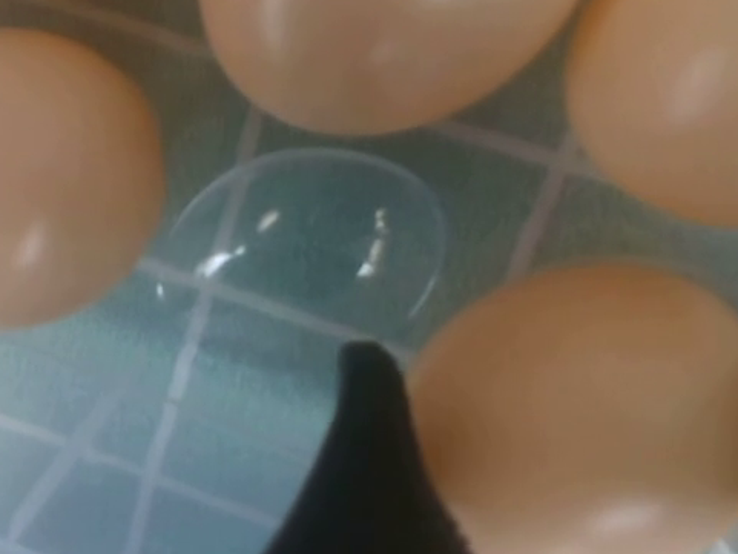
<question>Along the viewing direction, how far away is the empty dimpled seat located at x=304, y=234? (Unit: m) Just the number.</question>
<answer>0.154</answer>
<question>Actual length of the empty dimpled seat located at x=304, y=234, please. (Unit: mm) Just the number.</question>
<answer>44</answer>
